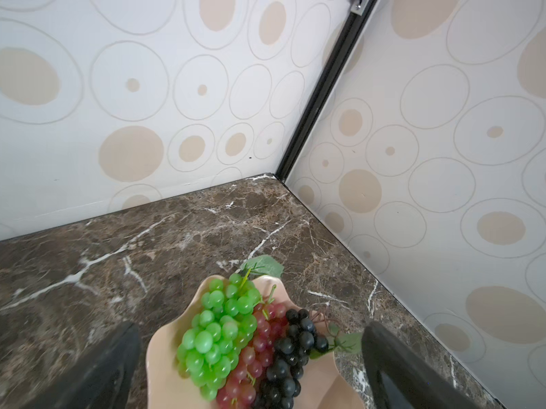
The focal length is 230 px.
The depth offset of the point at x=458, y=22 relative to the point at x=46, y=230 is 9.5 centimeters.
The depth offset of the point at x=396, y=47 relative to the point at x=62, y=247 is 16.4 centimeters.
The depth of the point at x=368, y=69 is 52.2 centimeters.
The vector from the point at x=431, y=113 to the point at x=458, y=22 has a length of 13.4 centimeters.
Judging by eye, the point at x=432, y=240 is 52.1 centimeters from the camera.
The distance separating the point at x=396, y=47 and the point at x=62, y=247 is roughly 68.3 centimeters.
